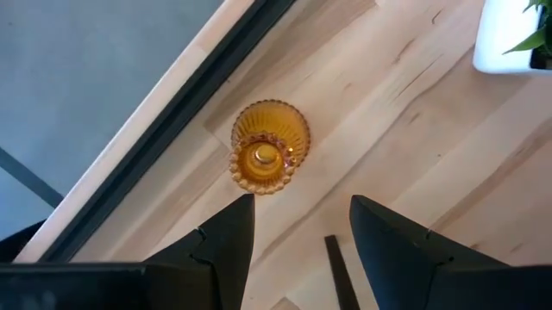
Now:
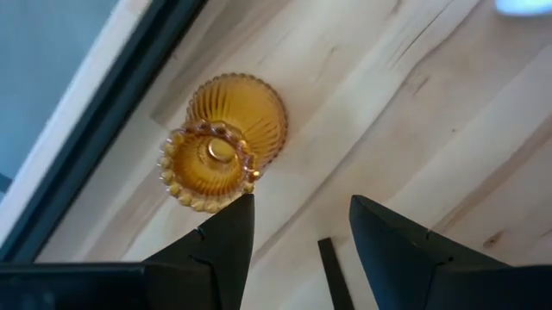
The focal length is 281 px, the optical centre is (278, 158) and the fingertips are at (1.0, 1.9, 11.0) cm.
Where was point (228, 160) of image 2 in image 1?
[271, 161]
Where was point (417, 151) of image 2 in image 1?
[410, 169]
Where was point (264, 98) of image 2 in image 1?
[295, 119]
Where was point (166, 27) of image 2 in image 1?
[226, 62]
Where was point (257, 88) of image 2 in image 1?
[290, 111]
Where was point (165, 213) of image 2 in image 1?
[202, 202]
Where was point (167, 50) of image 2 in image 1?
[226, 76]
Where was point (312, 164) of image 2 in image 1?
[323, 174]
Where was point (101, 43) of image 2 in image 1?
[176, 69]
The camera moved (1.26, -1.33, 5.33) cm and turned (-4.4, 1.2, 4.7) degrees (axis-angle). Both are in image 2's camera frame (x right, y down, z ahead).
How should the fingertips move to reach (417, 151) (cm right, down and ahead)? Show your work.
In image 1: (410, 169)
Lens distortion: small, but there's too little parallax to triangulate reliably
Depth by eye ≈ 20.3 cm
Right of the camera ≈ 10.2 cm
Down from the camera ≈ -0.5 cm
Offset = (right, down, depth) - fingertips = (10.2, -0.5, 20.3) - (1.0, 1.9, 11.0) = (9.2, -2.4, 9.3) cm
Between the fingers? no
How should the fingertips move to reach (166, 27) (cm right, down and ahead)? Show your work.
In image 1: (226, 62)
Lens distortion: small
Corrected for the turn = (226, 62) rotated by (4.4, -1.2, -4.7) degrees = (209, 42)
Shift in x = 209 - 166 = 43 px
Pixels from centre = 209 - 278 = -69 px
Depth = (focal length · move right - pixels from centre · move ahead) / shift = (281 · 1.26 - (-69) · 5.33) / 43 = (354.06 - (-367.77)) / 43 = 721.83 / 43 = 16.8 cm
Right of the camera = (x - centre x) · depth / focal length = (166 - 278) · 16.8 / 281 = -6.7 cm
Down from the camera = (y - centre y) · depth / focal length = (27 - 158) · 16.8 / 281 = -7.8 cm
Offset = (right, down, depth) - fingertips = (-6.7, -7.8, 16.8) - (1.0, 1.9, 11.0) = (-7.7, -9.7, 5.8) cm
Between the fingers? no
